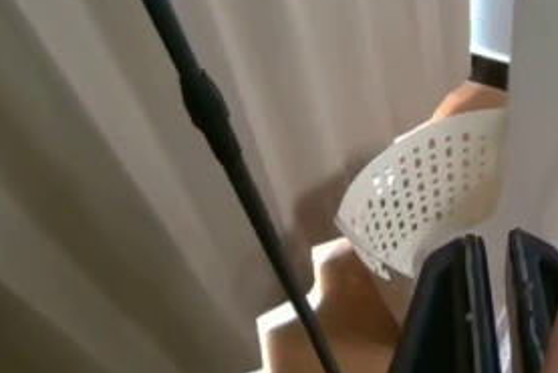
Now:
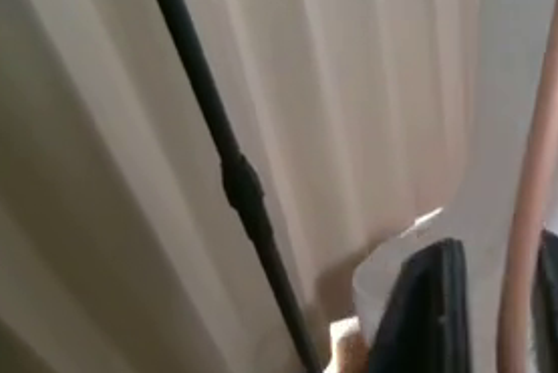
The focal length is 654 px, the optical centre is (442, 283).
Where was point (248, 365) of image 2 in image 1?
[230, 293]
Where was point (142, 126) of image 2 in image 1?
[94, 44]
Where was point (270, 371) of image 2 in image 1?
[254, 298]
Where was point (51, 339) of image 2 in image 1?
[22, 274]
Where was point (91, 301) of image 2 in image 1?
[60, 233]
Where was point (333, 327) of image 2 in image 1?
[315, 252]
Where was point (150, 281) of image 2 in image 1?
[120, 210]
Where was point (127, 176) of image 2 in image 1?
[85, 99]
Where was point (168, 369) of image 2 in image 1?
[148, 301]
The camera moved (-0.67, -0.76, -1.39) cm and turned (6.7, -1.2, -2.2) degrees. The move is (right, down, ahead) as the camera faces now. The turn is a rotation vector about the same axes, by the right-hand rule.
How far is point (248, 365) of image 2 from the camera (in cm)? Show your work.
Same point in image 1: (230, 293)
Lens distortion: small
Without the rotation = (230, 293) rotated by (-6.7, 1.2, 2.2) degrees = (242, 362)
Parallax in x = 242 - 248 = -6 px, too small to triangulate
Estimated depth ≈ 114.3 cm
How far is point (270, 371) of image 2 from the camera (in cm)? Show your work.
Same point in image 1: (254, 298)
Lens distortion: small
Without the rotation = (254, 298) rotated by (-6.7, 1.2, 2.2) degrees = (265, 368)
Parallax in x = 265 - 270 = -5 px, too small to triangulate
Estimated depth ≈ 120.2 cm
